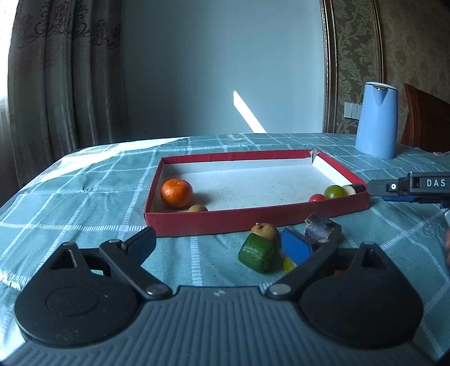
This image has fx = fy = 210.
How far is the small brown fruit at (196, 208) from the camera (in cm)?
24.5
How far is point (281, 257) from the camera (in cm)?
19.7
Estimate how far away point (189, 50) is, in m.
1.069
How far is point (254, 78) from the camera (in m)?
1.094
